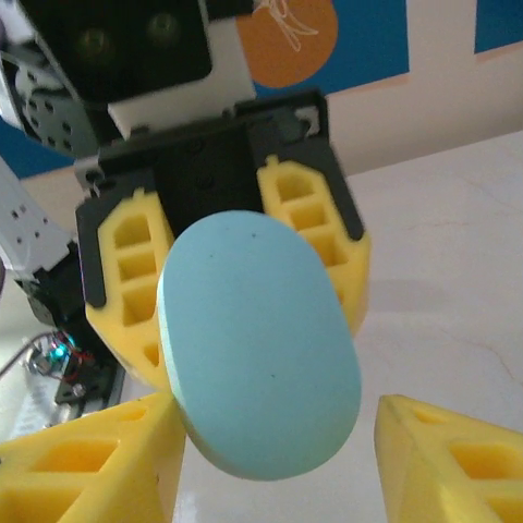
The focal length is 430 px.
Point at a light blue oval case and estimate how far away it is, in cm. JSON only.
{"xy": [257, 342], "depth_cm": 8.7}
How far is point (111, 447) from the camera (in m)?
0.070
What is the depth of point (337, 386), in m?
0.088
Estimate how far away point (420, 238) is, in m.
0.584
